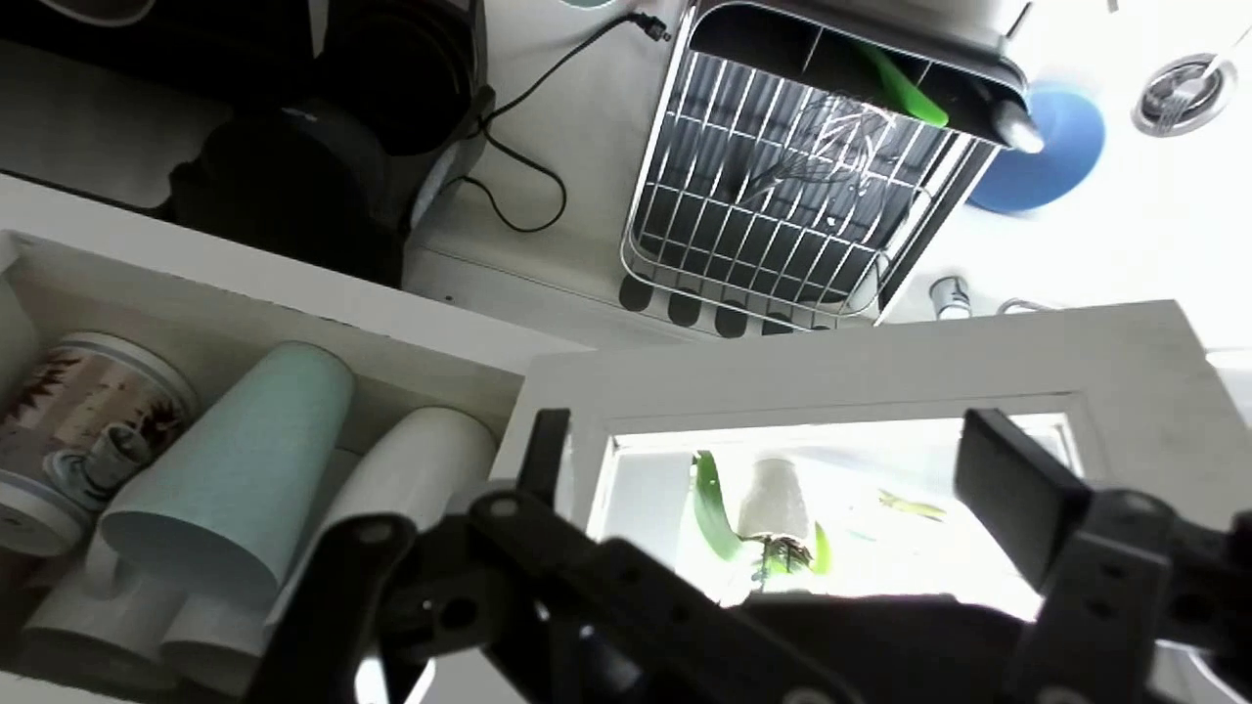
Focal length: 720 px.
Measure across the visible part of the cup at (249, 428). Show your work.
True size ≈ 13.9 cm
Edges: (176, 583), (290, 342)
Apparent size = sqrt((290 - 176)^2 + (583 - 342)^2) = 267 px
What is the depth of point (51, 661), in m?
0.405
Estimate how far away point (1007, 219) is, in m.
0.966
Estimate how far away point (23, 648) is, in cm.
40.6
